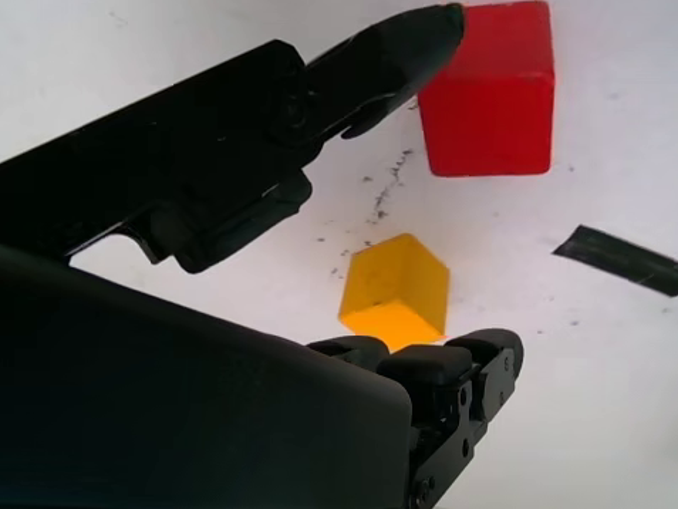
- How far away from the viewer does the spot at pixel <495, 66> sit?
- 19.2 centimetres.
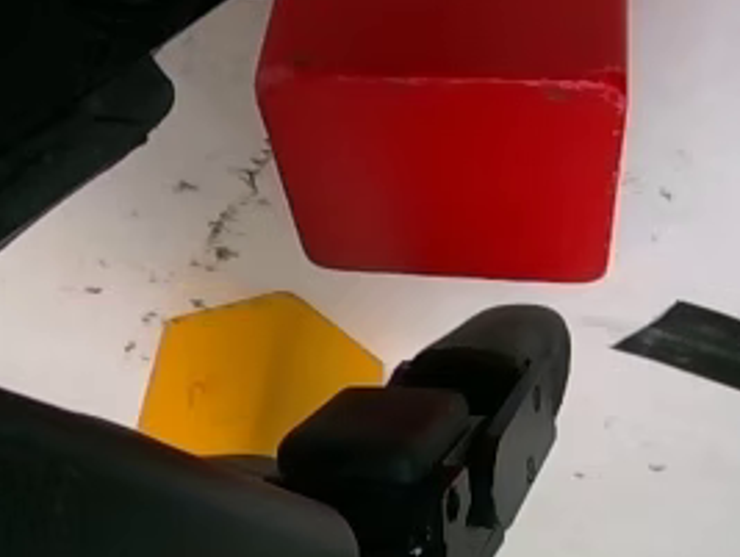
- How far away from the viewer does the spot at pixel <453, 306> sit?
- 28.5 centimetres.
